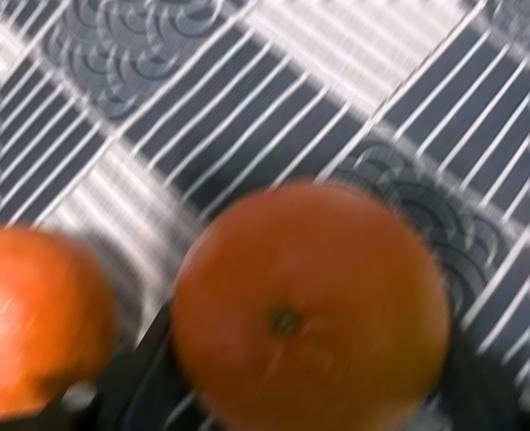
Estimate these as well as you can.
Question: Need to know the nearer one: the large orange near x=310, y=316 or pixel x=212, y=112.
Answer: The large orange near x=310, y=316.

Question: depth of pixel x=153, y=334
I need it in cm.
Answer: It's about 9.8cm away.

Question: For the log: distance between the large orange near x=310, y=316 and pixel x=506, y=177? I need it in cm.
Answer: 11.5cm

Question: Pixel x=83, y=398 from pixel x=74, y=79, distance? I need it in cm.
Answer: Just about 15.1cm.

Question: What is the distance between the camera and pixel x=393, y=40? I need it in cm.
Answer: It's 17.0cm away.

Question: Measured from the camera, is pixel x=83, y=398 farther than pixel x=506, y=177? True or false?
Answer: false

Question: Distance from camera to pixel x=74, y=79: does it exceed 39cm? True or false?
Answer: false

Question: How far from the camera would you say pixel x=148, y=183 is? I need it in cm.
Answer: Its depth is about 16.7cm.

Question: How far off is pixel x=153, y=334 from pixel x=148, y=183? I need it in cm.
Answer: They're about 8.2cm apart.

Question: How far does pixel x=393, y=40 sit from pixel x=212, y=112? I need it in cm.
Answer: 8.2cm

